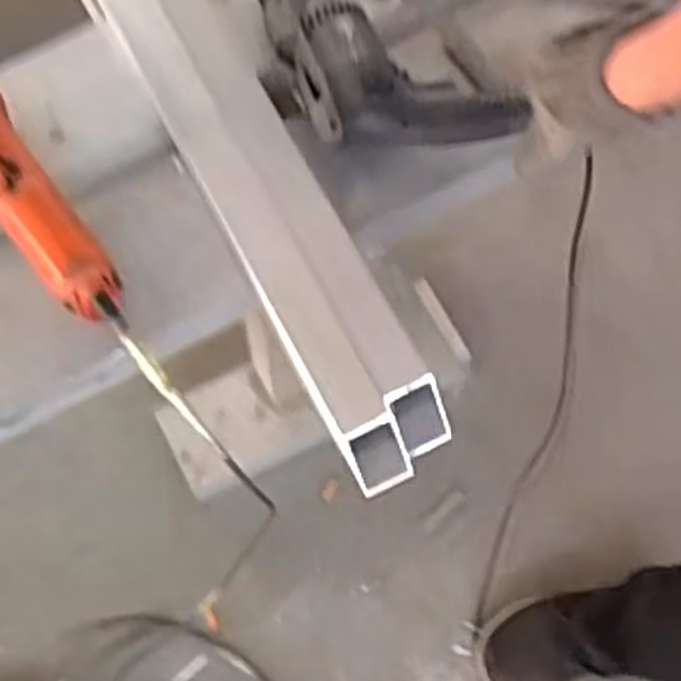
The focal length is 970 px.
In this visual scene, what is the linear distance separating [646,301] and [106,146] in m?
0.806

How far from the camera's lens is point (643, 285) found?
136.2 centimetres

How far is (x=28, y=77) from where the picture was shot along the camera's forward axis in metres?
0.837

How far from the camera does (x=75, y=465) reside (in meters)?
1.242

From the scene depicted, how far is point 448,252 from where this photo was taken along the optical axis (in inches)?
51.84

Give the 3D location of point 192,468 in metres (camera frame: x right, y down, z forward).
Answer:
(-0.180, 0.155, 1.162)

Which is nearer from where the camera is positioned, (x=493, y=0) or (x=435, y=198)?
(x=435, y=198)

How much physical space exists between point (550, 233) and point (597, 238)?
0.203ft

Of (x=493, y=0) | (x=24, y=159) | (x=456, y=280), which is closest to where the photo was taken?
(x=24, y=159)

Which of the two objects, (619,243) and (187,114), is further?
(619,243)

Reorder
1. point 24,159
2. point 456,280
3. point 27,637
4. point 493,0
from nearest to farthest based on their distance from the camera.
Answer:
point 24,159 < point 493,0 < point 27,637 < point 456,280

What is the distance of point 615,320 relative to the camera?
1.365 metres

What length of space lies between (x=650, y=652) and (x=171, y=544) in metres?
0.580

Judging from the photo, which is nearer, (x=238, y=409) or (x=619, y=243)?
(x=238, y=409)

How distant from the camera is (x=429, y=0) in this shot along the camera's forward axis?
91.7 cm

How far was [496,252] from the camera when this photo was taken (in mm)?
1331

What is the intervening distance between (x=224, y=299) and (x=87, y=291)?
0.433 ft

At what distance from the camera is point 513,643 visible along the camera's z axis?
1.155m

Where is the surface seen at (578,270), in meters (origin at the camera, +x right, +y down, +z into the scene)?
(0.317, -0.091, 1.347)

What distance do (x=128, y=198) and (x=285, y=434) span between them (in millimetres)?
443

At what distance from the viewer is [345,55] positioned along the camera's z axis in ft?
2.623

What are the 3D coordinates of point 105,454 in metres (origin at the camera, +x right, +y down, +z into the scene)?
(-0.309, 0.149, 1.247)

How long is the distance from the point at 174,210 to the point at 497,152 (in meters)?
0.280
